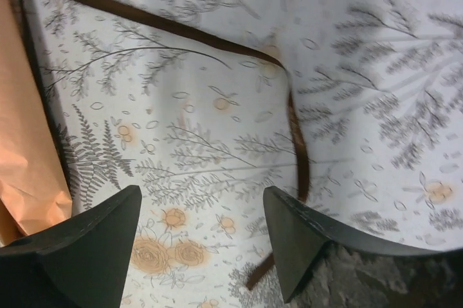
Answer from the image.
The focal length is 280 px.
distance from fingertips to the paper at (169, 105) (centimeters): 7.5
measured fingertip distance to the thin dark brown ribbon at (143, 15) (centimeters): 11.7
